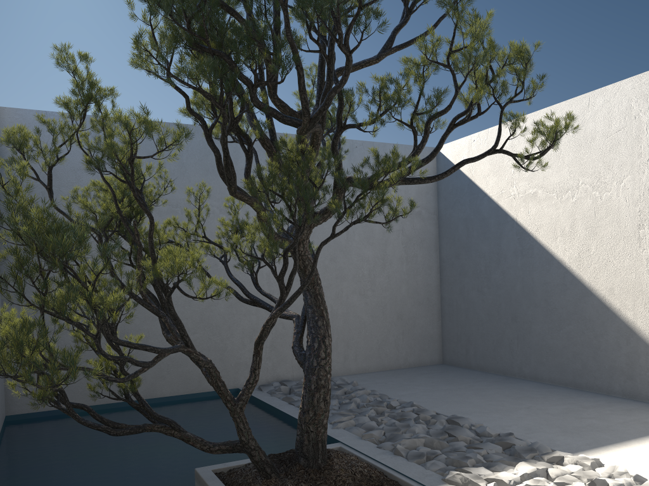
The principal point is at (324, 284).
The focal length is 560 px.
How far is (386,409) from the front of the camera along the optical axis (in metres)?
4.67

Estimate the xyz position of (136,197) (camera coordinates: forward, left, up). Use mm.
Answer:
(2188, 733, 336)

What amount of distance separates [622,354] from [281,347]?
3325 millimetres

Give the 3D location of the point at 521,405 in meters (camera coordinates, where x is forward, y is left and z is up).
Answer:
(4.75, -1.67, -1.03)

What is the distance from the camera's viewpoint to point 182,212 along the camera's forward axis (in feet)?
18.7

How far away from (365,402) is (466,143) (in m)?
3.41

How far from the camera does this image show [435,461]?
332 cm

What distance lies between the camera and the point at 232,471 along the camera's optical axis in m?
3.26

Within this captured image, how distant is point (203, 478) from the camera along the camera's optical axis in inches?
128

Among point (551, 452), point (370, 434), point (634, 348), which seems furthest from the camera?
point (634, 348)

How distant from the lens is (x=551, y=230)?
5539 mm

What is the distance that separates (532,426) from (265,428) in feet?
6.60

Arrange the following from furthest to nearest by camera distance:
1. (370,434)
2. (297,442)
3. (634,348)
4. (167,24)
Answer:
(634,348) → (370,434) → (297,442) → (167,24)

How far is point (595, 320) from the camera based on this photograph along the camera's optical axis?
5.13 metres

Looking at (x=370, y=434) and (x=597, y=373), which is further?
(x=597, y=373)

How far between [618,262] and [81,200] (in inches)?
171

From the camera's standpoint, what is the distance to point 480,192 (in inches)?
253

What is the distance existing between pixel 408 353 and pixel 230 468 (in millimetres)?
3828

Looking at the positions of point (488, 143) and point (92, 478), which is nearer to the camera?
point (92, 478)

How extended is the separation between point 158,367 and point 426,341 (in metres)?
3.26

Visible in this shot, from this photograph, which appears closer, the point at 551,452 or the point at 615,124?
the point at 551,452

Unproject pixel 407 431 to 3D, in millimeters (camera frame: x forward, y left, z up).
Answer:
(3992, -593, -1058)

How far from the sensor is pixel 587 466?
3149 mm
